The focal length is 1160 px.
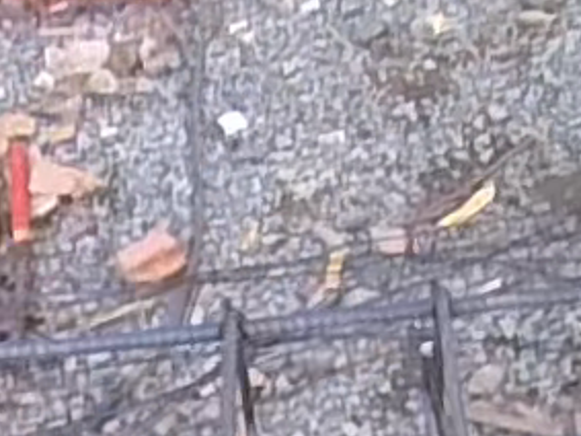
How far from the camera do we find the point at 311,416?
2.694 feet

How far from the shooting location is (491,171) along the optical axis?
956mm

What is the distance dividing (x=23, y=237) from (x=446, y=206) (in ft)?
1.127

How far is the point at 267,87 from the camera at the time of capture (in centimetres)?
105.4

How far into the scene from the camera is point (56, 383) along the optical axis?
86.8cm

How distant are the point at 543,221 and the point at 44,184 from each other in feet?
1.373

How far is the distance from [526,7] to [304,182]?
0.960 ft

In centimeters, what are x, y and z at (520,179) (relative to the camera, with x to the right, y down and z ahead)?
(18.8, -3.1, 94.1)

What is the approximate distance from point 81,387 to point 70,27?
422 mm

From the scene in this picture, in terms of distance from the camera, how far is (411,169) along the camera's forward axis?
3.175ft

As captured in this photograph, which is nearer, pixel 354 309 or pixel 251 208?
pixel 354 309

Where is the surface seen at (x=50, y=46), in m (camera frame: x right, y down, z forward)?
(-0.229, -0.165, 1.127)

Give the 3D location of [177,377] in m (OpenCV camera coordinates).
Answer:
(-0.080, 0.113, 0.857)

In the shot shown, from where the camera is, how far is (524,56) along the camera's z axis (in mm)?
1038

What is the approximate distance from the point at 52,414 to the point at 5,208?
0.706 ft

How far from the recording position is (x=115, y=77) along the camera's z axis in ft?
3.529

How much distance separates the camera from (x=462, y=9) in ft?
3.596

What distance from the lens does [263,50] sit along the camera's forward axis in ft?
3.577

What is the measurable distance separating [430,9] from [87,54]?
32.8 cm
